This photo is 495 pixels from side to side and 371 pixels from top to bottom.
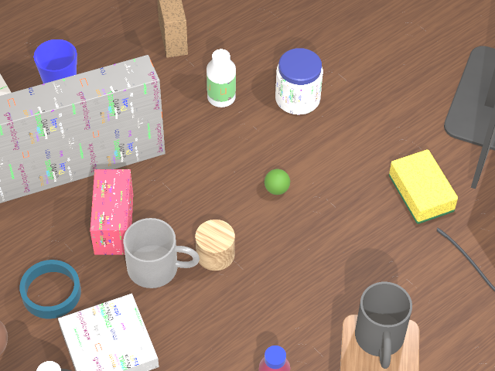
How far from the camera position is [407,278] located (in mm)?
1870

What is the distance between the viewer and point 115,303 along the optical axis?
5.914ft

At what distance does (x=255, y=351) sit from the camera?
70.59 inches

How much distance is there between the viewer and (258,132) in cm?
203.4

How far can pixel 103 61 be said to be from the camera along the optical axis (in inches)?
83.57

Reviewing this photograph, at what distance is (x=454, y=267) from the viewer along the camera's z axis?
1.883m

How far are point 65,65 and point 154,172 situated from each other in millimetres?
260

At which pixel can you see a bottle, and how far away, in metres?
(221, 79), 2.005 metres

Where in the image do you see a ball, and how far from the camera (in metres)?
(277, 182), 1.927 metres

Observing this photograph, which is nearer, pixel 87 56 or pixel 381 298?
pixel 381 298

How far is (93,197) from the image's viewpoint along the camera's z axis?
186.4 centimetres

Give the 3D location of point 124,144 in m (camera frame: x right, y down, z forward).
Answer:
(-0.201, -0.068, 1.942)

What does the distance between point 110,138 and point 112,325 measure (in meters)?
0.318

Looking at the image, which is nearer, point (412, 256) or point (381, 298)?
point (381, 298)

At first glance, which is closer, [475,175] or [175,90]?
[475,175]

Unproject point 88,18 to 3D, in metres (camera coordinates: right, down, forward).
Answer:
(-0.293, -0.309, 2.183)

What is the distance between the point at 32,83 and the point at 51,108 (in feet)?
0.980

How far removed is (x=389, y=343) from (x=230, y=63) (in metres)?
0.667

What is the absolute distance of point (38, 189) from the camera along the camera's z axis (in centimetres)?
195.2
